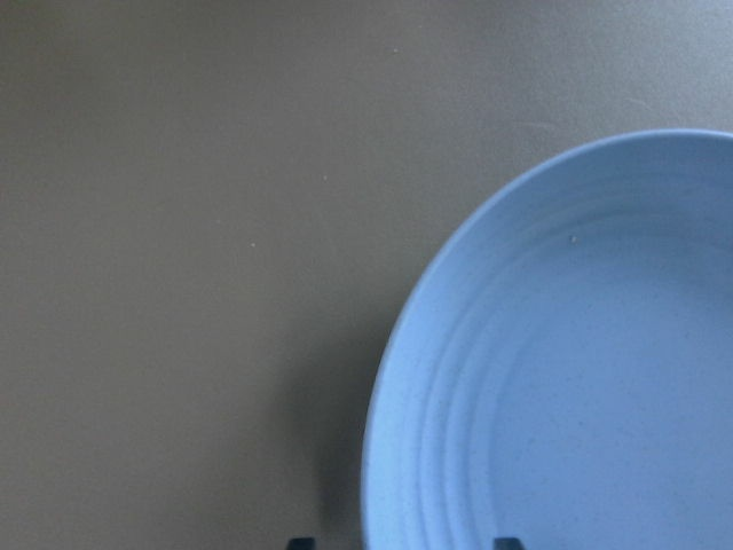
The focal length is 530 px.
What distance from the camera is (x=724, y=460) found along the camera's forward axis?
188 mm

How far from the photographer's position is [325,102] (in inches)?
7.72

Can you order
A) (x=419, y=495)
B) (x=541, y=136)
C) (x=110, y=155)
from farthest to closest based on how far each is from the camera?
(x=541, y=136)
(x=110, y=155)
(x=419, y=495)

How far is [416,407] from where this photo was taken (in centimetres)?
16.5

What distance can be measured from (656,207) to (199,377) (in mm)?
169

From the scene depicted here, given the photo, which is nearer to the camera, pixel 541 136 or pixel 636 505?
pixel 636 505

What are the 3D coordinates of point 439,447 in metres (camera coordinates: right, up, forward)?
(0.023, -0.054, 0.170)

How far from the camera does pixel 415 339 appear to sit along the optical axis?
0.162m

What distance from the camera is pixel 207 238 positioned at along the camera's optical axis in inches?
7.18

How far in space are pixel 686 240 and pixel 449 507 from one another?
0.128 meters

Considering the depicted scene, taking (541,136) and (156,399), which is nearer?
(156,399)

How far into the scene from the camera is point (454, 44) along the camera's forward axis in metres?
0.207

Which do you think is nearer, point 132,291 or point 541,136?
point 132,291

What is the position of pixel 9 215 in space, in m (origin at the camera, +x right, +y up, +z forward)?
(-0.119, 0.021, 0.176)

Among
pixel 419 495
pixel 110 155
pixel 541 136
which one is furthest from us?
pixel 541 136

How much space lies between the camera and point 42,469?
0.164m

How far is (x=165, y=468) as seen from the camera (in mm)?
168

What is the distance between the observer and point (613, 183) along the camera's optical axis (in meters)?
0.182

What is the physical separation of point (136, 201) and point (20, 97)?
0.055m

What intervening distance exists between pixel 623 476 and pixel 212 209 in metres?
0.169

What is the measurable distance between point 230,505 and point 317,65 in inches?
6.14

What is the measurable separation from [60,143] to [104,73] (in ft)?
0.097

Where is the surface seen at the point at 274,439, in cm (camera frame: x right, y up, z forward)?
(-3.0, -5.3, 17.4)
